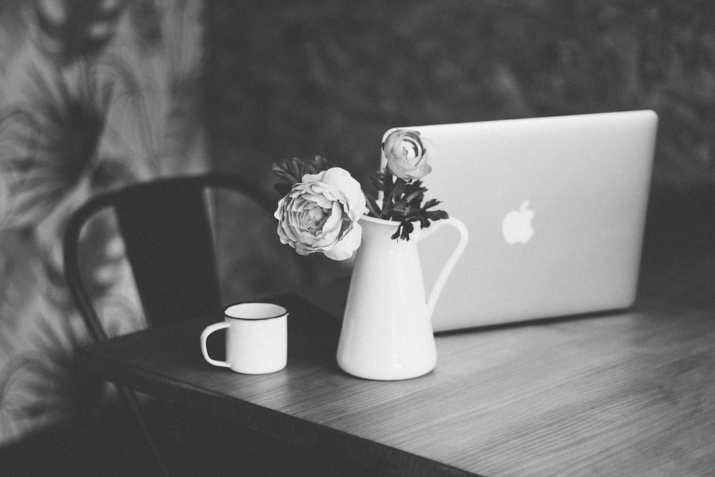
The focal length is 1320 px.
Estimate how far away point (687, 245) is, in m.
1.965
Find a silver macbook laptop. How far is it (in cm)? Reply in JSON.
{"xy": [539, 214], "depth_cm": 149.9}
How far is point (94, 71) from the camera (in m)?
2.479
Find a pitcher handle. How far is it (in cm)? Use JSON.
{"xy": [449, 260], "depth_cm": 139.8}
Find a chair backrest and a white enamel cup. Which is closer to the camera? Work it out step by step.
Chair backrest: pixel (161, 244), depth ≈ 182.8 cm
White enamel cup: pixel (252, 338), depth ≈ 135.3 cm
Compare the depths: 135.3 < 182.8
Answer: white enamel cup
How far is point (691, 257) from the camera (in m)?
1.909
